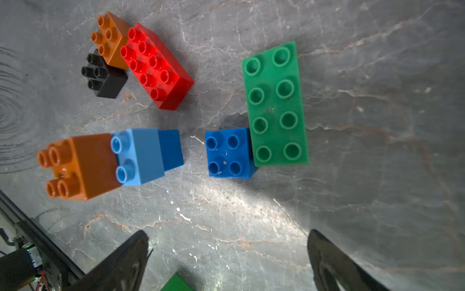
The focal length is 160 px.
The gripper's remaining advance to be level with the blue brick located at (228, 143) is 0.034 meters.
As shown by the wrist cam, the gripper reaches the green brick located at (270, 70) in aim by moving up.
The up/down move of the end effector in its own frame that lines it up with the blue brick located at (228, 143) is 0.040 meters up.
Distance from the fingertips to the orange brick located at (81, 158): 0.089 meters.
